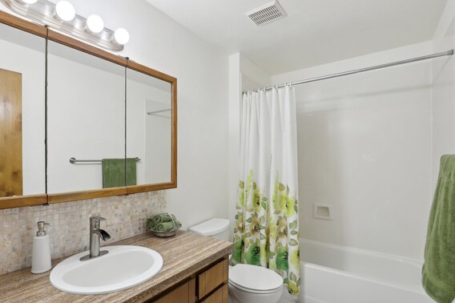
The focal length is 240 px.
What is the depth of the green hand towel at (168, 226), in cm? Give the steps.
Edges: (155, 229), (181, 224)
Physical size ≈ 18.0 cm
Apparent size = √((181 − 155)² + (229 − 224)²) = 26 px
Distance = focal length × physical size ÷ apparent size = 240 × 18.0 ÷ 26 = 166.2 cm
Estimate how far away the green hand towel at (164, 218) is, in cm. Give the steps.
Edges: (152, 219), (174, 216)
Physical size ≈ 15.6 cm
Apparent size = √((174 − 152)² + (219 − 216)²) = 22 px
Distance = focal length × physical size ÷ apparent size = 240 × 15.6 ÷ 22 = 170.2 cm
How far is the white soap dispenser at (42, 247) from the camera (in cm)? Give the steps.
Edges: (41, 220), (41, 273)
Physical size ≈ 24.4 cm
Apparent size = 273 − 220 = 53 px
Distance = focal length × physical size ÷ apparent size = 240 × 24.4 ÷ 53 = 110.5 cm
